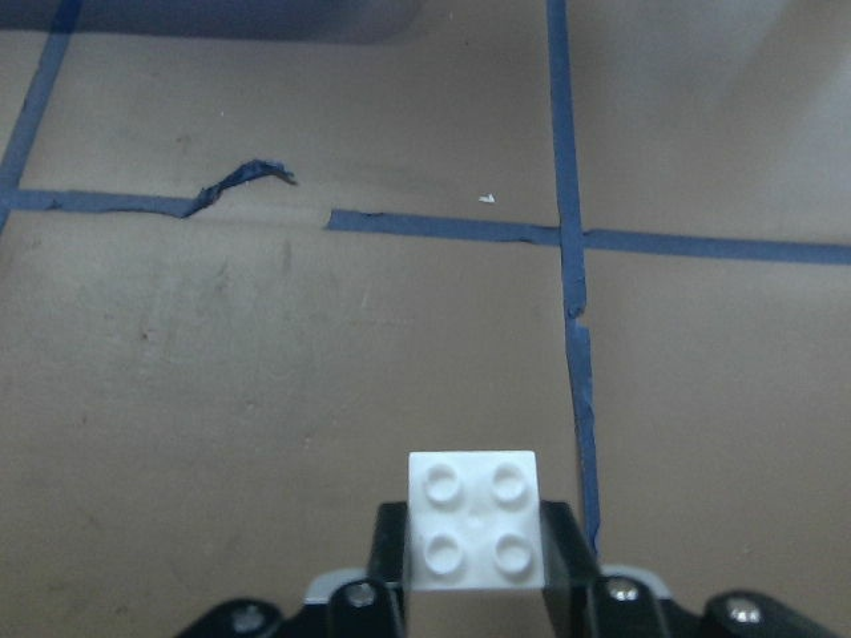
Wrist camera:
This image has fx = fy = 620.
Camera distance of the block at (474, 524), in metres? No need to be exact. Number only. 0.15
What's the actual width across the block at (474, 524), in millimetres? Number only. 31
